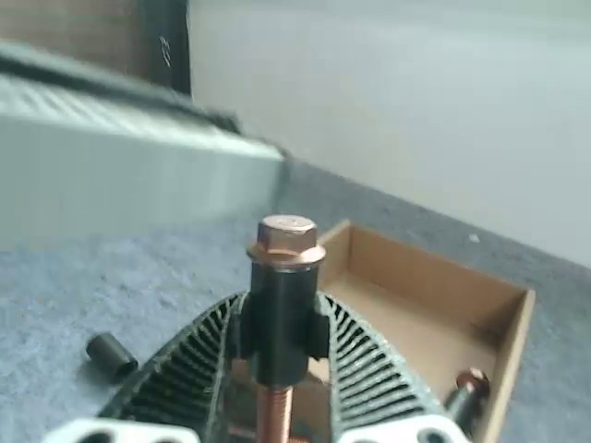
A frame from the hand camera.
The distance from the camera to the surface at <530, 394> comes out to 27.2 cm.
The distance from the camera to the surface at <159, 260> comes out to 37.2 cm.
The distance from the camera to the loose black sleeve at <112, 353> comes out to 25.6 cm.
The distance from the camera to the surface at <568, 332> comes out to 32.9 cm.
